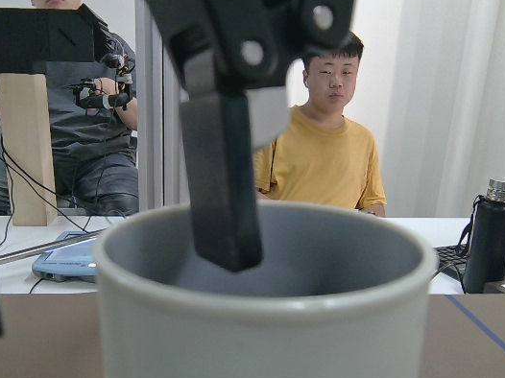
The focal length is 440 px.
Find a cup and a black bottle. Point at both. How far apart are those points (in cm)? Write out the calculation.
Cup: pixel (294, 349), depth: about 8.2 cm
Black bottle: pixel (492, 238), depth: about 81.2 cm
Offset in the image plane: about 50.1 cm
Depth offset = 81.2 - 8.2 = 73.0 cm
Straight-line distance = sqrt(offset in the image plane^2 + depth offset^2) = sqrt(50.1^2 + 73.0^2) = 88.5 cm
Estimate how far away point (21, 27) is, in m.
1.051
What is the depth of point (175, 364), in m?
0.086
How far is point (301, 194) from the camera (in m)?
1.546
